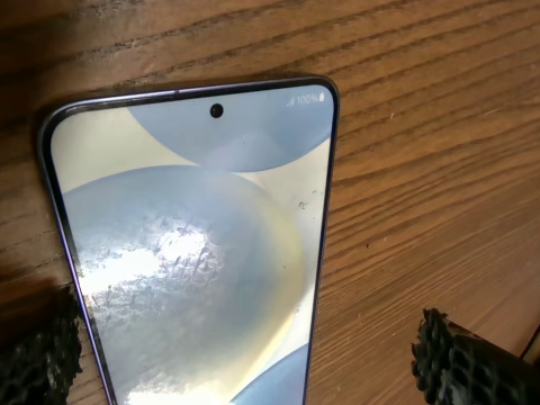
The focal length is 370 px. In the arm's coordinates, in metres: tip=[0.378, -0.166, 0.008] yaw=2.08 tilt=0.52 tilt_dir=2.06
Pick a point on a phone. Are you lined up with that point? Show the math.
Phone: at (187, 170)
Going straight down, the gripper lands at: (214, 289)
Error right in the image ≈ -0.005 m
Error up in the image ≈ 0.040 m
Image right, in the arm's axes = (cos(yaw), sin(yaw)) = (cos(2.08), sin(2.08)) = (-0.487, 0.873)
Image up, in the arm's axes = (-sin(yaw), cos(yaw)) = (-0.873, -0.487)
Move = error right · image right + error up · image up = -0.005 · (-0.487, 0.873) + 0.040 · (-0.873, -0.487) = (-0.032, -0.024) m
Target = tip + move = (0.378, -0.166) + (-0.032, -0.024) = (0.346, -0.190) m
Length of the move = √((-0.032)² + (-0.024)²) = 0.040 m
Lined up (within 0.02 m)? 0.040 ≥ 0.02, so no
